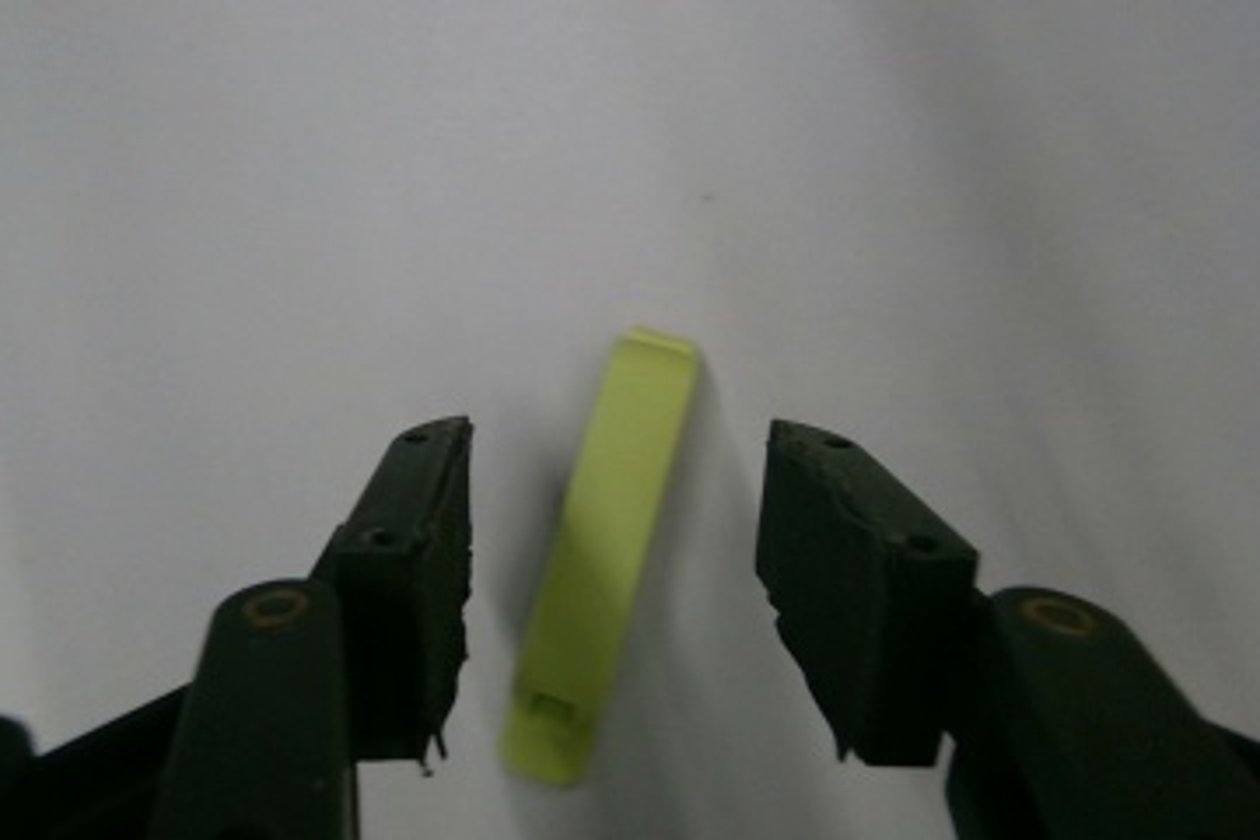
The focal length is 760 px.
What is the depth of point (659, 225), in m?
0.126
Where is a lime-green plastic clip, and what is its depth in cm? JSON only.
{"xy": [621, 470], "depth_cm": 11.2}
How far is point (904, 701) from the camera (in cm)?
7.0
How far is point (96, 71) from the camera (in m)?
0.145
